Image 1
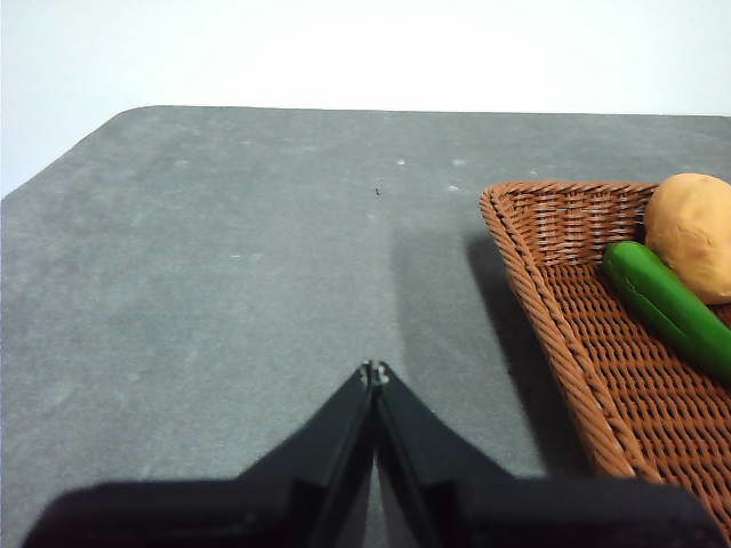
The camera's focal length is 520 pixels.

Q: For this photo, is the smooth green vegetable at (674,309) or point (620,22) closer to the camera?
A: Between point (620,22) and the smooth green vegetable at (674,309), the nearer to the camera turns out to be the smooth green vegetable at (674,309).
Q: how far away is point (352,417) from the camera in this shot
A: Point (352,417) has a depth from the camera of 9.9 centimetres.
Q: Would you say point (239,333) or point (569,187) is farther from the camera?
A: Checking point (239,333) against point (569,187), the farther from the camera turns out to be point (569,187).
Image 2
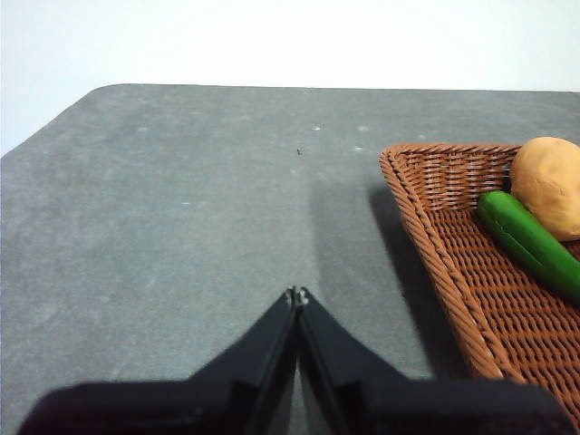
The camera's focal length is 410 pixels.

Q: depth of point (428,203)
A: The distance from the camera to point (428,203) comes out to 38.5 centimetres.
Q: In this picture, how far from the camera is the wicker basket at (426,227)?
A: Judging by eye, the wicker basket at (426,227) is 26.9 centimetres from the camera.
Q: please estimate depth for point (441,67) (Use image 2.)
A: In camera coordinates, point (441,67) has a depth of 73.6 centimetres.
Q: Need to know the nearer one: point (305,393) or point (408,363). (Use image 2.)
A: Checking point (305,393) against point (408,363), the one with less depth is point (305,393).
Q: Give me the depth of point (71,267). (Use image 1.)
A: Point (71,267) lies at roughly 38.4 centimetres from the camera.
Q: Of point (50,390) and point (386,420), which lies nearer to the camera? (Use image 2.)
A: Of point (50,390) and point (386,420), the shallower in depth is point (386,420).
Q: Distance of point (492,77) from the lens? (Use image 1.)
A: Looking through the camera, point (492,77) is about 72.6 centimetres away.
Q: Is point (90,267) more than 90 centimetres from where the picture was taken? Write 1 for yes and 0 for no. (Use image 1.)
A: 0
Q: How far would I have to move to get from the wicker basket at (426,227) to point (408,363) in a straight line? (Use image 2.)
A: The actual distance between the wicker basket at (426,227) and point (408,363) is close to 8.7 centimetres.
